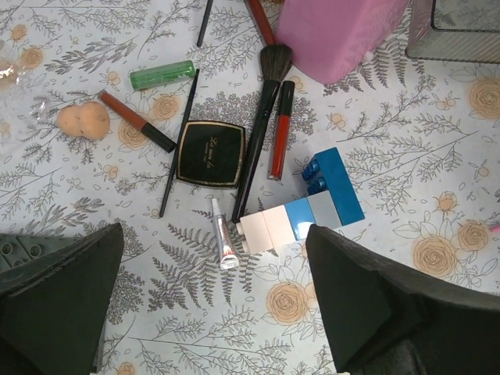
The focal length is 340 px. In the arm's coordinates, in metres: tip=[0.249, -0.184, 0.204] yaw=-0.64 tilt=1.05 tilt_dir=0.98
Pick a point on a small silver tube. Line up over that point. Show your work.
Small silver tube: at (226, 246)
Spot straight below the gripper: (229, 243)
Offset right in the picture ~ -0.003 m
Offset up in the picture ~ -0.004 m
Picture right, in the arm's axes = (cos(yaw), sin(yaw)) = (cos(-0.64), sin(-0.64)) = (0.802, -0.597)
Picture up, in the arm's axes = (-sin(yaw), cos(yaw)) = (0.597, 0.802)
Move = offset right * picture right + offset up * picture up = -0.003 * (0.802, -0.597) + (-0.004) * (0.597, 0.802) = (-0.005, -0.001) m
Target = tip + move = (0.249, -0.184) + (-0.005, -0.001) = (0.244, -0.185) m
Length of the move = sqrt((-0.005)**2 + (-0.001)**2) = 0.005 m
Already lined up (within 0.02 m)? 0.005 < 0.02, so yes
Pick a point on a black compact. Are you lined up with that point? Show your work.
Black compact: at (212, 142)
Spot straight below the gripper: (229, 243)
Offset right in the picture ~ -0.016 m
Offset up in the picture ~ 0.099 m
Picture right, in the arm's axes = (cos(yaw), sin(yaw)) = (cos(-0.64), sin(-0.64)) = (0.802, -0.597)
Picture up, in the arm's axes = (-sin(yaw), cos(yaw)) = (0.597, 0.802)
Move = offset right * picture right + offset up * picture up = -0.016 * (0.802, -0.597) + 0.099 * (0.597, 0.802) = (0.046, 0.089) m
Target = tip + move = (0.249, -0.184) + (0.046, 0.089) = (0.295, -0.095) m
Length of the move = sqrt(0.046**2 + 0.089**2) = 0.100 m
Lined up (within 0.02 m)? 0.100 >= 0.02, so no
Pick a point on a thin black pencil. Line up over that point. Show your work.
Thin black pencil: at (194, 87)
Spot straight below the gripper: (229, 243)
Offset right in the picture ~ -0.037 m
Offset up in the picture ~ 0.166 m
Picture right, in the arm's axes = (cos(yaw), sin(yaw)) = (cos(-0.64), sin(-0.64)) = (0.802, -0.597)
Picture up, in the arm's axes = (-sin(yaw), cos(yaw)) = (0.597, 0.802)
Move = offset right * picture right + offset up * picture up = -0.037 * (0.802, -0.597) + 0.166 * (0.597, 0.802) = (0.069, 0.155) m
Target = tip + move = (0.249, -0.184) + (0.069, 0.155) = (0.318, -0.029) m
Length of the move = sqrt(0.069**2 + 0.155**2) = 0.170 m
Already lined up (within 0.02 m)? 0.170 >= 0.02, so no
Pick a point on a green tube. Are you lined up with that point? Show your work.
Green tube: at (152, 77)
Spot straight below the gripper: (229, 243)
Offset right in the picture ~ -0.080 m
Offset up in the picture ~ 0.172 m
Picture right, in the arm's axes = (cos(yaw), sin(yaw)) = (cos(-0.64), sin(-0.64)) = (0.802, -0.597)
Picture up, in the arm's axes = (-sin(yaw), cos(yaw)) = (0.597, 0.802)
Move = offset right * picture right + offset up * picture up = -0.080 * (0.802, -0.597) + 0.172 * (0.597, 0.802) = (0.039, 0.186) m
Target = tip + move = (0.249, -0.184) + (0.039, 0.186) = (0.288, 0.002) m
Length of the move = sqrt(0.039**2 + 0.186**2) = 0.190 m
Lined up (within 0.02 m)? 0.190 >= 0.02, so no
